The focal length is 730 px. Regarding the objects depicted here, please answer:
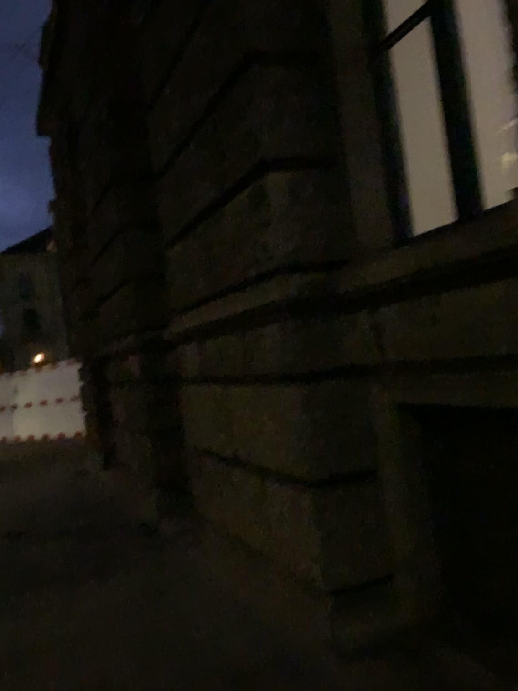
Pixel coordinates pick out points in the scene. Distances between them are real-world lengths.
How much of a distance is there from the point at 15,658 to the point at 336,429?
86.1 inches

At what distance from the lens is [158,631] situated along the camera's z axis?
413 cm

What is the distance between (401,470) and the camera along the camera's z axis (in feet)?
11.2

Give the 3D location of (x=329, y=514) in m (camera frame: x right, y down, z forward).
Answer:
(0.34, 0.81, 3.51)

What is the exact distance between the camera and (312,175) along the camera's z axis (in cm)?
351

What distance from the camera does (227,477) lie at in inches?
181

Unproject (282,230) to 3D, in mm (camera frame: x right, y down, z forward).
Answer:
(111, -555, 3531)

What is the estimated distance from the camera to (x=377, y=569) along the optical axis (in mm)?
3525

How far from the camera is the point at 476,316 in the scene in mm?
2608

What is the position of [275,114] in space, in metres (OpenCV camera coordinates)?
(0.08, -1.09, 3.44)

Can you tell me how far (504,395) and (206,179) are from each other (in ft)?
7.57

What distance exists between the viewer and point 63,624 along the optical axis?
14.5 ft

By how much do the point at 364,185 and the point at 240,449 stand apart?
1668 millimetres

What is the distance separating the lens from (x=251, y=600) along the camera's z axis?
169 inches

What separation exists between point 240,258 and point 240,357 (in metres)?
0.54

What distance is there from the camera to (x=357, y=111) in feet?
11.7
